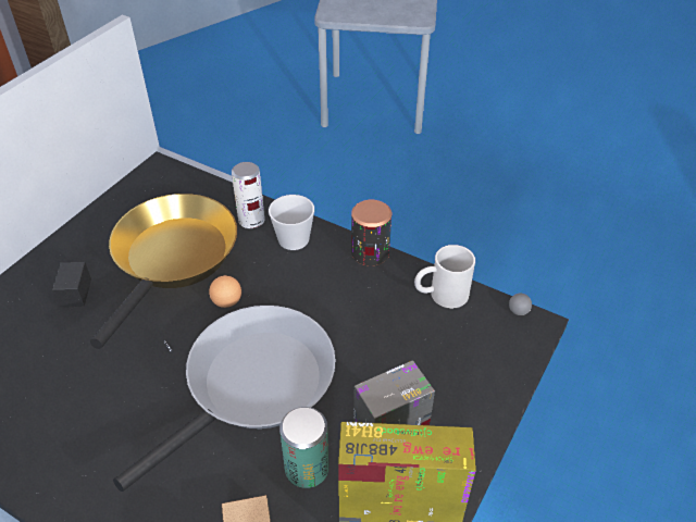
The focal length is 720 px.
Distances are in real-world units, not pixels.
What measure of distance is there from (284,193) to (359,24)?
0.662 meters

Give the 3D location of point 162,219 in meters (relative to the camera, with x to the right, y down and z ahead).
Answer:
(-0.374, -0.084, 1.459)

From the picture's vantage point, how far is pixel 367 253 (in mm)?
1353

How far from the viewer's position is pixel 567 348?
2.158 meters

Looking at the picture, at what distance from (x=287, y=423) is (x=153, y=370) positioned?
0.323 metres

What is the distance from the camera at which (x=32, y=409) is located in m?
1.158

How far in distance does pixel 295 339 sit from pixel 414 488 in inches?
16.76

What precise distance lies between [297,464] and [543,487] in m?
1.053

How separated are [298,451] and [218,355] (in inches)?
11.96

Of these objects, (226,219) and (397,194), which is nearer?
(226,219)

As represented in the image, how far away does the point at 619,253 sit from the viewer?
2.435 meters

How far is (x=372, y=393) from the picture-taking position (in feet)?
3.241

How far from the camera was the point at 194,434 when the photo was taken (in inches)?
42.51

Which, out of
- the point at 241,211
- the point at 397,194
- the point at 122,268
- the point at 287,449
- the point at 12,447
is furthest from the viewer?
the point at 397,194

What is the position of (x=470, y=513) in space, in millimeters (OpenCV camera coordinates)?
(176, 363, 1038)

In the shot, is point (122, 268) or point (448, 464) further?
point (122, 268)

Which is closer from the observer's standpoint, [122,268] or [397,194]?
[122,268]

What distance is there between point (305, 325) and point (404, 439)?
40.2 cm

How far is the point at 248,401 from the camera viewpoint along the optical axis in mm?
1164

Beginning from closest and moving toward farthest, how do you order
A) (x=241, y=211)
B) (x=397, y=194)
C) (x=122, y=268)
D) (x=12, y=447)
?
(x=12, y=447), (x=122, y=268), (x=241, y=211), (x=397, y=194)

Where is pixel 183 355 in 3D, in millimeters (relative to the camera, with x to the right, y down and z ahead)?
(-281, 160, 1233)

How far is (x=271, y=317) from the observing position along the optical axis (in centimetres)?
125.4

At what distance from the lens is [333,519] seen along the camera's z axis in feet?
3.386
